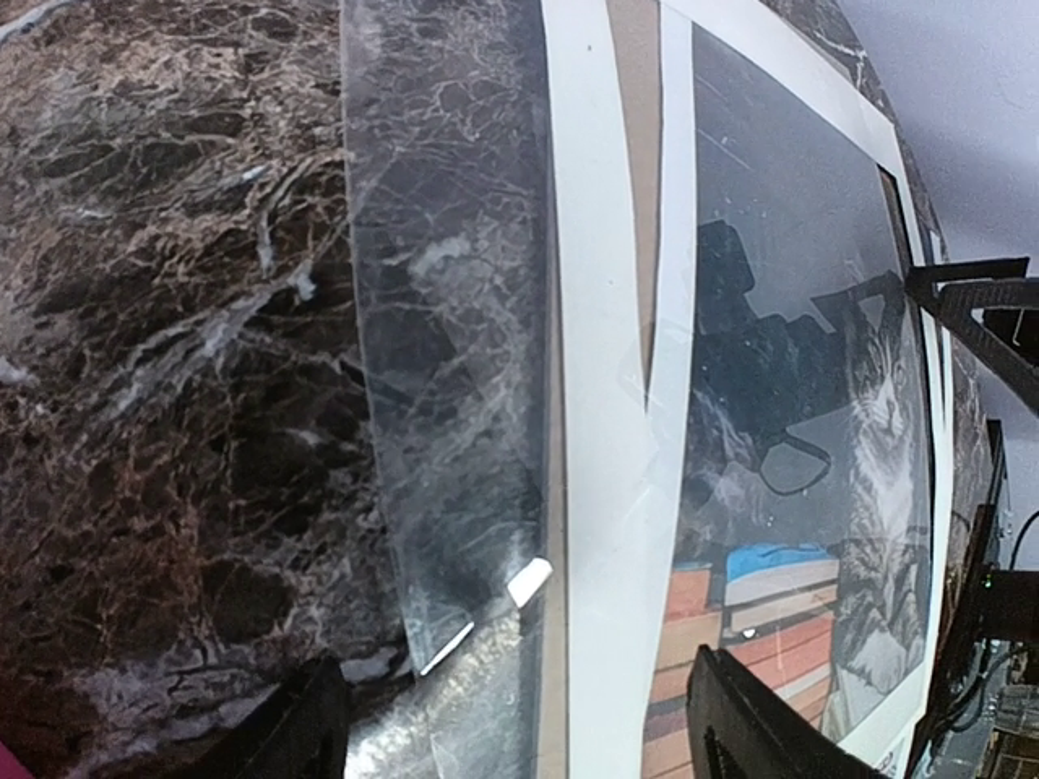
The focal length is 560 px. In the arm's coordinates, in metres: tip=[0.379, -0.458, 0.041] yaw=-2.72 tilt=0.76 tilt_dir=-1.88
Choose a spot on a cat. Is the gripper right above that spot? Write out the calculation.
Cat: pixel (879, 632)
Where the gripper would land: (465, 654)
Error right in the picture ≈ 0.222 m
Error up in the picture ≈ -0.052 m (measured parallel to the ground, though from here the point appears above the landing spot)
Picture right, in the arm's axes = (cos(yaw), sin(yaw)) = (cos(-2.72), sin(-2.72)) = (-0.912, -0.409)
Picture up, in the arm's axes = (-sin(yaw), cos(yaw)) = (0.409, -0.912)
Move = error right * picture right + error up * picture up = 0.222 * (-0.912, -0.409) + (-0.052) * (0.409, -0.912) = (-0.224, -0.043) m
Target = tip + move = (0.379, -0.458) + (-0.224, -0.043) = (0.155, -0.501) m
Distance to move = sqrt((-0.224)^2 + (-0.043)^2) = 0.228 m
Lined up (within 0.02 m)? 0.228 >= 0.02, so no
